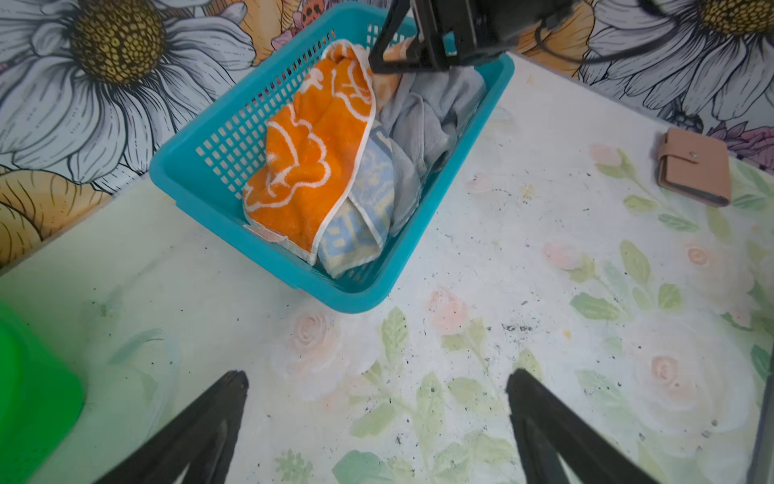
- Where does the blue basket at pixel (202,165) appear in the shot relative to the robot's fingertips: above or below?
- Above
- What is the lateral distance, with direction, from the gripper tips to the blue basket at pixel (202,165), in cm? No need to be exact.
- 19 cm to the left
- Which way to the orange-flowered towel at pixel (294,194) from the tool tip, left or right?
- Left
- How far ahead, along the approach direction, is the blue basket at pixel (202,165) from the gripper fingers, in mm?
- ~239 mm
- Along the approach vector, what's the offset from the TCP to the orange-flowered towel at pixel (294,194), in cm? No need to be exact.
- ~23 cm
